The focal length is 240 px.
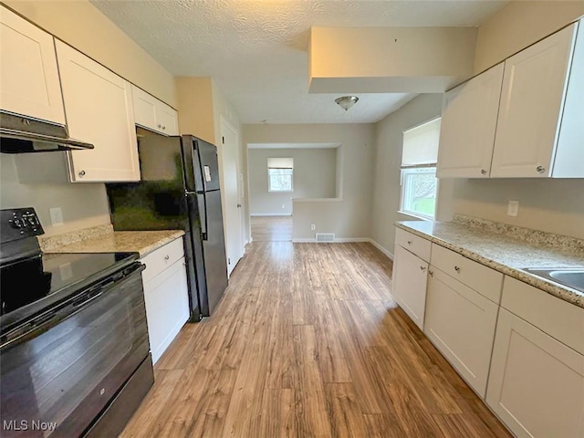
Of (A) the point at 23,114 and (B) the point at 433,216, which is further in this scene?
(B) the point at 433,216

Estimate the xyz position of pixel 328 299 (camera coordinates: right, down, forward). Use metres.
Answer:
(0.42, 0.92, 2.77)

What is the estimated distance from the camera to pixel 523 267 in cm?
122

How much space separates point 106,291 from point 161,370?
959 mm

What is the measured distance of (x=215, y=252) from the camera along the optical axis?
8.32 ft

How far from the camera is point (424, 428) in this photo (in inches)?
52.9

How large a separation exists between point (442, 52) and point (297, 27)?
45.7 inches

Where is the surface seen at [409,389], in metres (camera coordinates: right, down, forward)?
(0.77, 1.11, 1.59)

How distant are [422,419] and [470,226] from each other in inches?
64.6

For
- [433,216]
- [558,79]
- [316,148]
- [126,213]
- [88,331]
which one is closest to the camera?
[88,331]

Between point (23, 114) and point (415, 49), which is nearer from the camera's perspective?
point (23, 114)

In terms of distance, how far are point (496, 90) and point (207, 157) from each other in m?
2.35

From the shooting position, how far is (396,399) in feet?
5.00

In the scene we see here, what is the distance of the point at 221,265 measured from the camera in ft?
8.87

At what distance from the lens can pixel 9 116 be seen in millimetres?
969

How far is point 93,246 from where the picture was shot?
1.61m

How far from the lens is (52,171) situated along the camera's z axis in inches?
60.7

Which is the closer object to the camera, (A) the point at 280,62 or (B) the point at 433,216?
(A) the point at 280,62

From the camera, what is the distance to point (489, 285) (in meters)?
1.35

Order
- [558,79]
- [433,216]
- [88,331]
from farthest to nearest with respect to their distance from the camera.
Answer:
[433,216] → [558,79] → [88,331]

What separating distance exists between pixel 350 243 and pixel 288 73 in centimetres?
356

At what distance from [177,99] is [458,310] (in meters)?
3.34

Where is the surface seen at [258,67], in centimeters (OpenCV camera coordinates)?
(-35, -158, 255)
